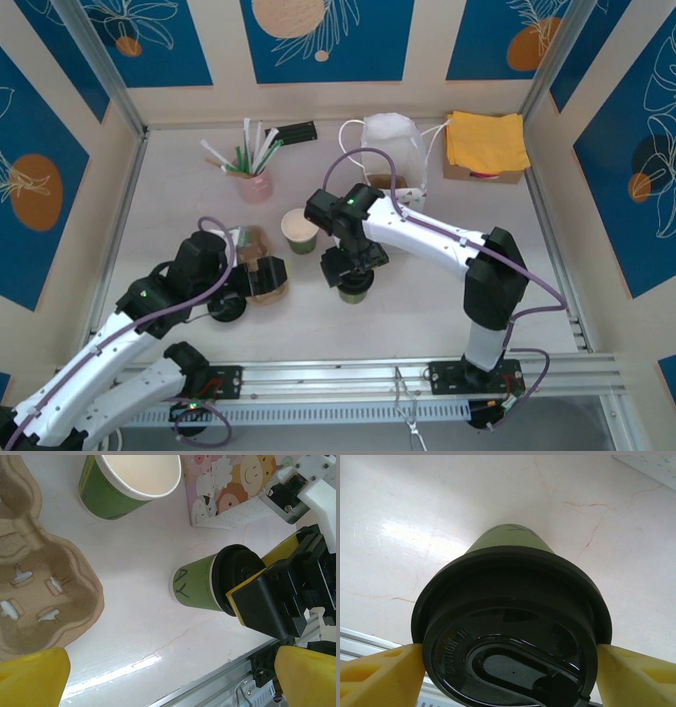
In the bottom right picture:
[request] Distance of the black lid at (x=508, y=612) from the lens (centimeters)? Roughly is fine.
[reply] Maybe 7 cm.
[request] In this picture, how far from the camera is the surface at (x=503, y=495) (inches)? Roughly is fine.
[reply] The depth is 7 in.
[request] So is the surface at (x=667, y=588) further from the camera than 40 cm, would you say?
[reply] No
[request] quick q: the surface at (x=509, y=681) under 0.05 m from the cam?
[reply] No
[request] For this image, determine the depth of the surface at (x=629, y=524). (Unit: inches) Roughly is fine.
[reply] Close to 7 in.
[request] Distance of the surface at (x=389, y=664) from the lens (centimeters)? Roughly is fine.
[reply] Estimated at 7 cm.
